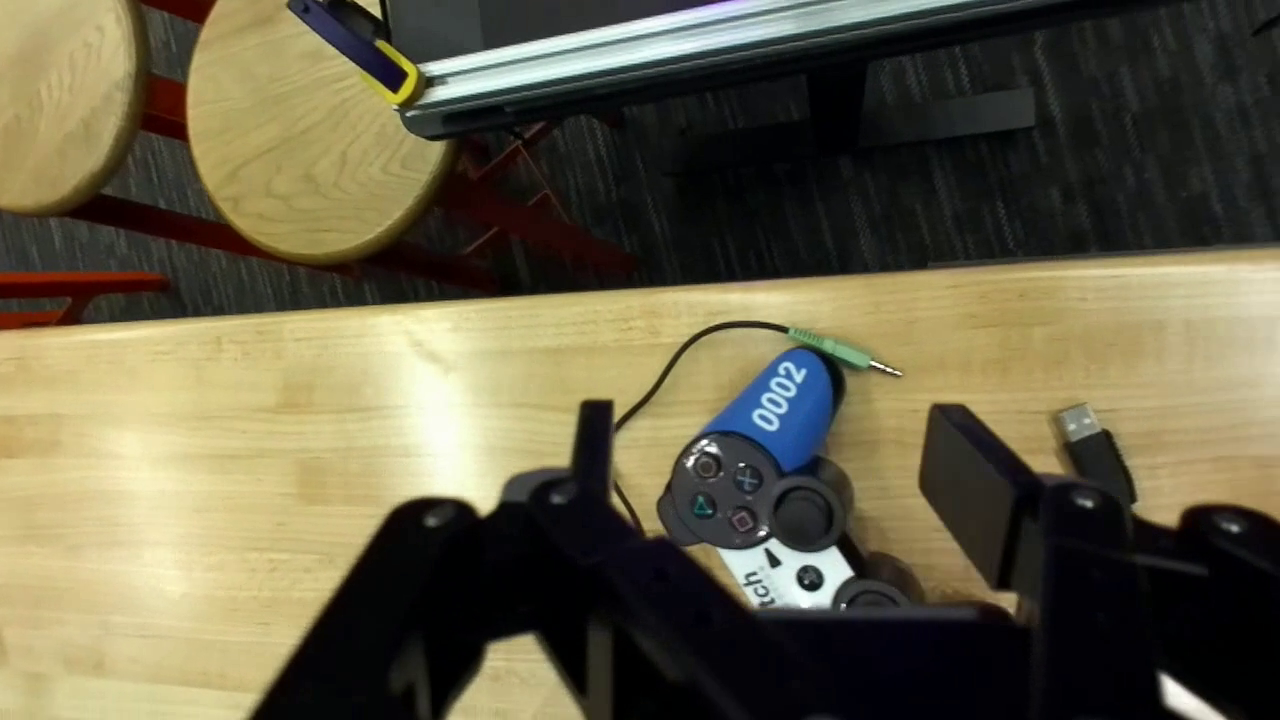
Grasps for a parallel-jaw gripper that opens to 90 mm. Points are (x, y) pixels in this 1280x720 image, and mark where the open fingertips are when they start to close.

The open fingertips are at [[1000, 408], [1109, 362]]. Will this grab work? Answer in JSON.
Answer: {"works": false, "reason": "misses"}

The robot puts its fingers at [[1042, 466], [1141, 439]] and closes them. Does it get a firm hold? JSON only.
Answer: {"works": true}

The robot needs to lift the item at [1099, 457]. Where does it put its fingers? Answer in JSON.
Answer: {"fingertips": [[1039, 468], [1140, 431]]}

